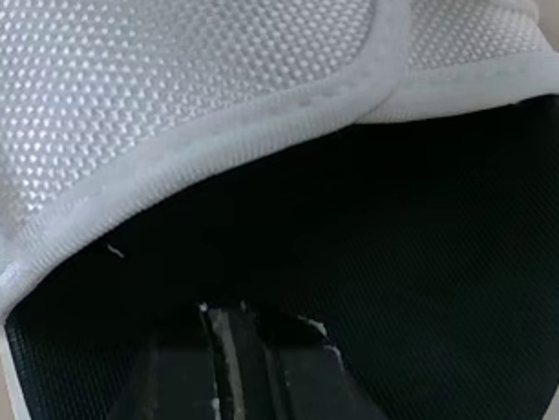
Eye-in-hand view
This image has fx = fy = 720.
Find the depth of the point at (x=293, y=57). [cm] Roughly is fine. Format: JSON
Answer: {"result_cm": 9}
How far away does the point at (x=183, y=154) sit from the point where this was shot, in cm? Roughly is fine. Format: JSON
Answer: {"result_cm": 8}
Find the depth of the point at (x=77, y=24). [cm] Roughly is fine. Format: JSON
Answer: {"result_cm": 9}
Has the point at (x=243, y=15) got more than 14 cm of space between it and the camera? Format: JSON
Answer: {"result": false}
